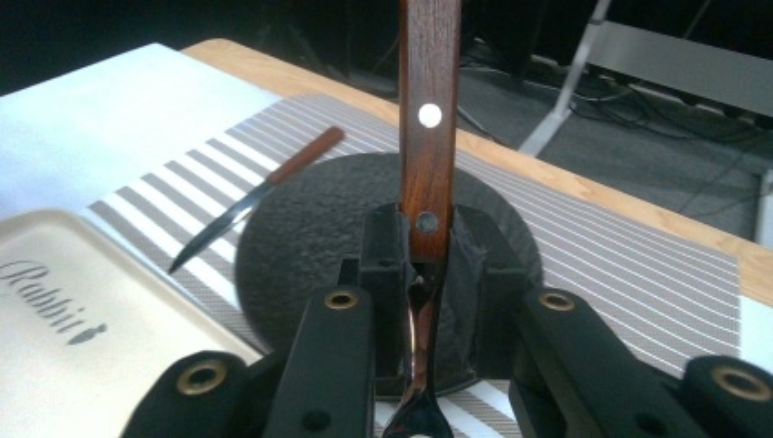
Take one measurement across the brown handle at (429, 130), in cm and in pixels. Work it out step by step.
Actual size ≈ 1.2 cm
Opposite edges: (400, 129), (455, 132)
Apparent size = √((455 - 400)² + (132 - 129)²) = 55 px
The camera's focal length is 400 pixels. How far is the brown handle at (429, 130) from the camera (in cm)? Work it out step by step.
Depth = focal length × actual size / apparent size = 400 × 1.2 / 55 = 8.7 cm
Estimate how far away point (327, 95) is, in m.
0.49
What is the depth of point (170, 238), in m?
0.30
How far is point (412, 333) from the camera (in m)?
0.09
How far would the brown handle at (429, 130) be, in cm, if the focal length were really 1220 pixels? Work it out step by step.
Depth = focal length × actual size / apparent size = 1220 × 1.2 / 55 = 26.6 cm
